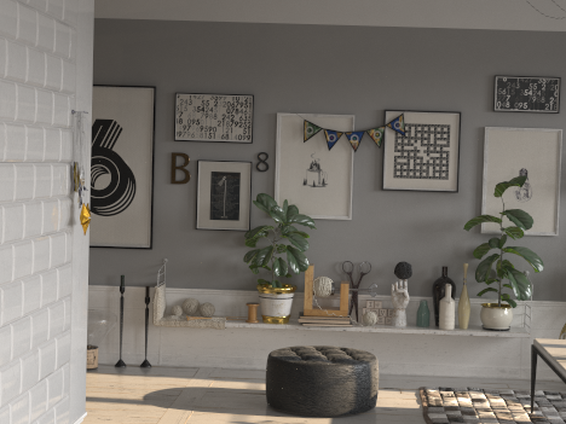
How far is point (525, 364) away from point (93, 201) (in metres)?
3.50

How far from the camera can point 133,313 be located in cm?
823

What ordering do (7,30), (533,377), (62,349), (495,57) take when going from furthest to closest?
(495,57), (533,377), (62,349), (7,30)

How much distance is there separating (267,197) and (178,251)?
92cm

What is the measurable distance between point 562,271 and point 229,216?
2554 mm

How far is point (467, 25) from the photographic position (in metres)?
7.96

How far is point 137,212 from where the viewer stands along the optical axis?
817cm

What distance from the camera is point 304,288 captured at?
8134mm

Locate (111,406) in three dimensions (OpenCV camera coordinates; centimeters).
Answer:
(-108, 123, 683)

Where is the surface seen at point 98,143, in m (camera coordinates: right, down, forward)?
(-1.39, -0.52, 8.17)

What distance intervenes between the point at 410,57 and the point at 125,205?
243cm

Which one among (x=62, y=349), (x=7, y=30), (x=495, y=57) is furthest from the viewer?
(x=495, y=57)

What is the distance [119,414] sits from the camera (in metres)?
6.61

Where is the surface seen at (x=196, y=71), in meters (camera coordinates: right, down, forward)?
(-0.65, -1.06, 8.12)

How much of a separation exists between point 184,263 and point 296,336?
1019 mm

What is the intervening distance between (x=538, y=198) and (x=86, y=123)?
4.74m

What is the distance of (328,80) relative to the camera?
26.4 ft

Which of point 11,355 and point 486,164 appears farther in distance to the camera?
point 486,164

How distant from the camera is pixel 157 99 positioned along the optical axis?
814 cm

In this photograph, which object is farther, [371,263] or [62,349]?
[371,263]

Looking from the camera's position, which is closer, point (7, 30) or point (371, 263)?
point (7, 30)

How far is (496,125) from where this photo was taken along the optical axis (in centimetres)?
797

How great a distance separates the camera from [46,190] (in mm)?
3543
